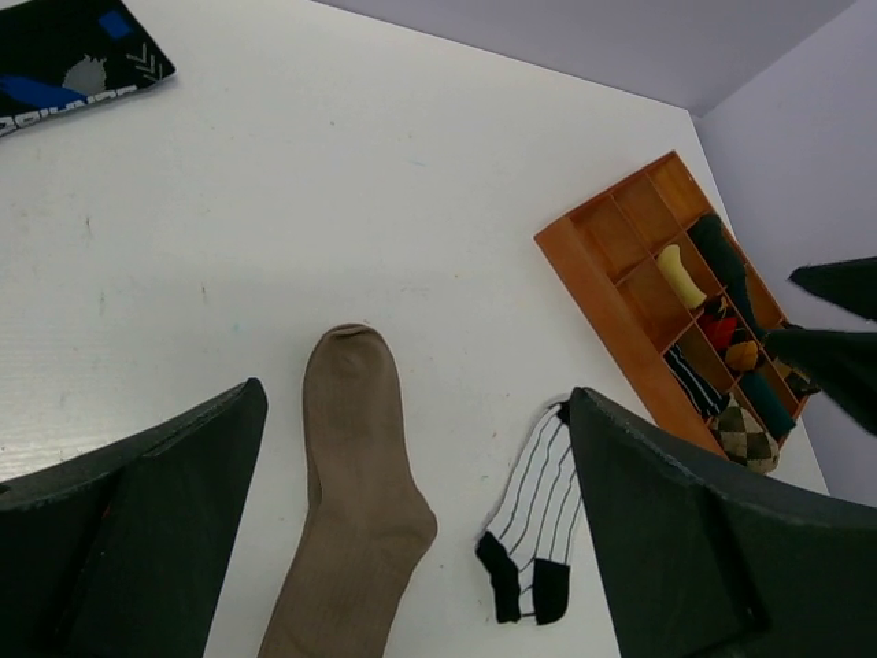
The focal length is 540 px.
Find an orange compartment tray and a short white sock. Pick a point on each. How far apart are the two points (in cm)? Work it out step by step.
Orange compartment tray: at (589, 295), depth ≈ 55.6 cm
Short white sock: at (539, 513), depth ≈ 46.6 cm
Difference in the image plane ≈ 20.8 cm
Depth difference = 55.6 - 46.6 = 9.0 cm
Distance = √(difference in the image plane² + depth difference²) = √(20.8² + 9.0²) = 22.7 cm
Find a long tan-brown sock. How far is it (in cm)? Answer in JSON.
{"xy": [348, 506], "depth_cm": 38.8}
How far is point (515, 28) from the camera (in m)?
0.621
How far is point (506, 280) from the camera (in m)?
0.535
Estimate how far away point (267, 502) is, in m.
0.365
